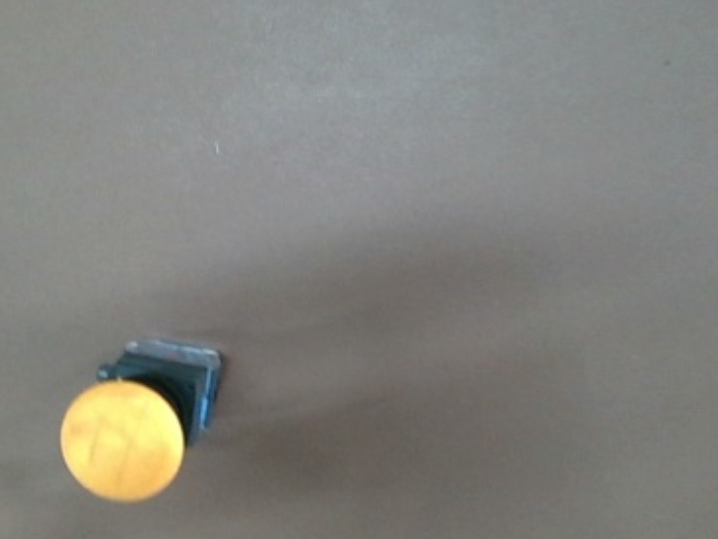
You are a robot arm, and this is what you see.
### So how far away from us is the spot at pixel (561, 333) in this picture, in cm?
30.6 centimeters

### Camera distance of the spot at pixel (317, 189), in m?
0.298 meters

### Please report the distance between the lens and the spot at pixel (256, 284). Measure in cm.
30.3 centimeters

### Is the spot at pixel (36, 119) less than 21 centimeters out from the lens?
No

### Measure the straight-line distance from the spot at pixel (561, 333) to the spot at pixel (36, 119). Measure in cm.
22.4 centimeters

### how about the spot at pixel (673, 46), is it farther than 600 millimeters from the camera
No

